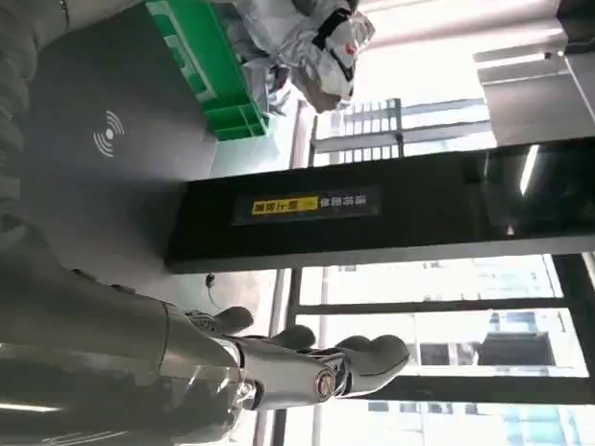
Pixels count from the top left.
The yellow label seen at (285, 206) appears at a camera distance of five hundred seventy-seven millimetres.
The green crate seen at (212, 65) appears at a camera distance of six hundred ninety-eight millimetres.
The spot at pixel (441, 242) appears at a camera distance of four hundred eighty-six millimetres.
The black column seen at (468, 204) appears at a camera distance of five hundred three millimetres.
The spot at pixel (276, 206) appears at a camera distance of five hundred eighty millimetres.
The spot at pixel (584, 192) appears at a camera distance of four hundred seventy-three millimetres.
